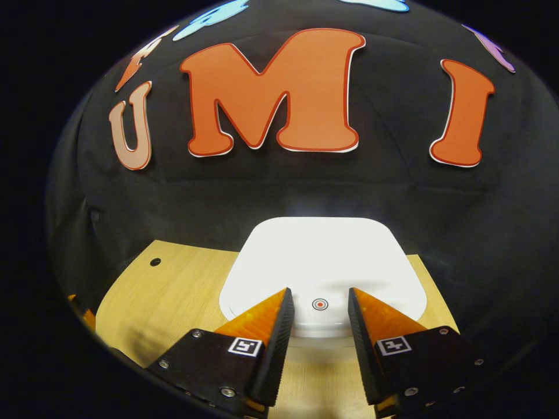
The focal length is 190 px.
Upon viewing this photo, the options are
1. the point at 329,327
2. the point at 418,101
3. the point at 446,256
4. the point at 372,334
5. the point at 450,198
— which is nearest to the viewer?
the point at 372,334

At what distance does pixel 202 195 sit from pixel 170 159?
0.141 metres

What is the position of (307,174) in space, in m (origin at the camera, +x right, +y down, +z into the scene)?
(0.055, -0.079, 0.364)

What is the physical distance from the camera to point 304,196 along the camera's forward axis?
1.314 feet

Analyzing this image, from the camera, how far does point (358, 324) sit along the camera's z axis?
3.15 inches

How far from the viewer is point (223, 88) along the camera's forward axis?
0.264 m

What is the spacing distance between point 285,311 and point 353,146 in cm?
31.1

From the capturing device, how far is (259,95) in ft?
0.880

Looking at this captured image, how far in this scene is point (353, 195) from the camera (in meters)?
0.374

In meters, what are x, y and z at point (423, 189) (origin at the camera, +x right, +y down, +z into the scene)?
(0.313, -0.055, 0.321)

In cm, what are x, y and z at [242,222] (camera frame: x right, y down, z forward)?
(-10.2, 3.9, 50.1)

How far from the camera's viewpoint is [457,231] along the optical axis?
0.360 m

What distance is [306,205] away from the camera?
416 mm

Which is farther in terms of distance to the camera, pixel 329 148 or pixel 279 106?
pixel 329 148

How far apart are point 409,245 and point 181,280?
2.387 ft

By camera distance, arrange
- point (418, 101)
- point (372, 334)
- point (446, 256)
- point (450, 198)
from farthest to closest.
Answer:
1. point (446, 256)
2. point (450, 198)
3. point (418, 101)
4. point (372, 334)

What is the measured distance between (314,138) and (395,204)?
0.250 meters

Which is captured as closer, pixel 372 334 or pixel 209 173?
pixel 372 334

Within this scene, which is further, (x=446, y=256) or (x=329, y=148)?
(x=446, y=256)

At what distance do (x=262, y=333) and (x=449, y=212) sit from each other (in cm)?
52.0

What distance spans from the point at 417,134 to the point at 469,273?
54.8 centimetres

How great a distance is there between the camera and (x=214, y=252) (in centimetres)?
62.7

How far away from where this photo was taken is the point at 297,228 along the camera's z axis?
0.870ft
